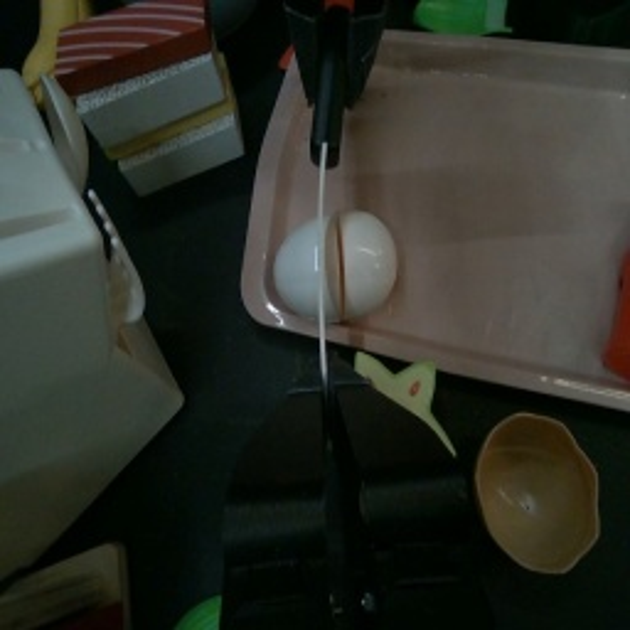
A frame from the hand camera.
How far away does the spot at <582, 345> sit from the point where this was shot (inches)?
7.7 inches.
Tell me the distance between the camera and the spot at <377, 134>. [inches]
9.4 inches.
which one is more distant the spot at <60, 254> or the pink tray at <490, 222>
The pink tray at <490, 222>.
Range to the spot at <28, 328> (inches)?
4.4 inches.
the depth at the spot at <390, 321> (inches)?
8.3 inches.
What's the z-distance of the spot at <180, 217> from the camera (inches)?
9.5 inches.
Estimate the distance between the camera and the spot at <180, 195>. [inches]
9.6 inches.
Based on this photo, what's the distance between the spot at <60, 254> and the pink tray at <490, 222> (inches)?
8.0 inches.
